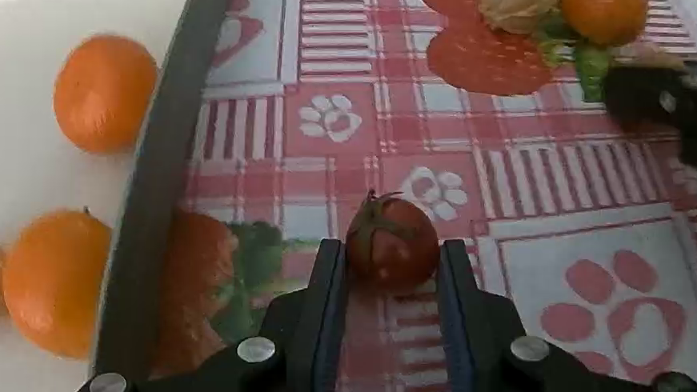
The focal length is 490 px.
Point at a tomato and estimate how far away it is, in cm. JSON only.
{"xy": [390, 235], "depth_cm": 10.8}
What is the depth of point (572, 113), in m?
0.165
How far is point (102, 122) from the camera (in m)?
0.120
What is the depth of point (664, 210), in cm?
14.4
